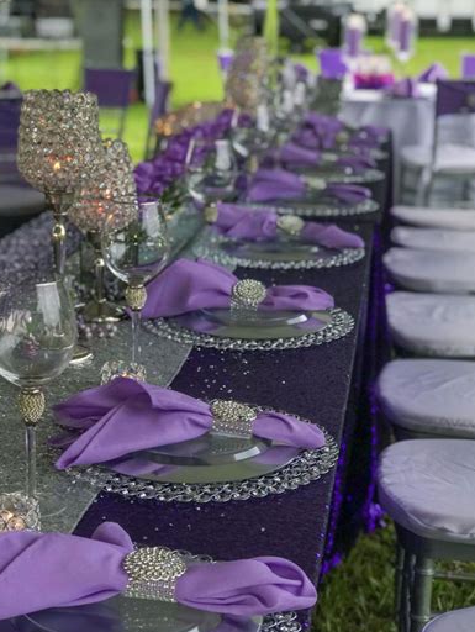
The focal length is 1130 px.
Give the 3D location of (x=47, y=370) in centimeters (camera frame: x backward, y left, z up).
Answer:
(-103, 17, -5)

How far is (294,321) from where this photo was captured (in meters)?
1.67

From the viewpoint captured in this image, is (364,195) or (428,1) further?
(428,1)

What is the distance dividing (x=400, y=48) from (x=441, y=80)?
1961 millimetres

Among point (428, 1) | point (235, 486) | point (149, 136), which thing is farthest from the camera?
point (428, 1)

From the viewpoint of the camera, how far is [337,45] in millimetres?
15643

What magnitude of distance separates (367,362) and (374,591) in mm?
504

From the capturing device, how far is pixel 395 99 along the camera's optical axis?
21.6ft

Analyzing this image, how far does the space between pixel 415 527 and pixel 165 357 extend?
1.38 ft

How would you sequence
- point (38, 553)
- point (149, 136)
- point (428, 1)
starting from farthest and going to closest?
point (428, 1), point (149, 136), point (38, 553)

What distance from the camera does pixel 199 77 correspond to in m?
14.4

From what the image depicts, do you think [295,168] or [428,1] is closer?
[295,168]

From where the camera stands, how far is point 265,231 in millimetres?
2262

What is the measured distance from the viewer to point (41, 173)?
1.56 m

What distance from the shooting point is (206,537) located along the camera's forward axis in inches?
40.1

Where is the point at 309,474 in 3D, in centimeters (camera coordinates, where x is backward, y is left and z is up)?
(-116, -7, -16)

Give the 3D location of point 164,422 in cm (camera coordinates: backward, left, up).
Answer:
(-118, 8, -11)

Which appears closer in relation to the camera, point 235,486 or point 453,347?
point 235,486

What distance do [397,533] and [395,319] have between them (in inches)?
35.3

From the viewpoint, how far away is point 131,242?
1.42 meters

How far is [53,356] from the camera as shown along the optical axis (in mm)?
1015

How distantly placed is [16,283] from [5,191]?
3.18 metres

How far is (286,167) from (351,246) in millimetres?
1113
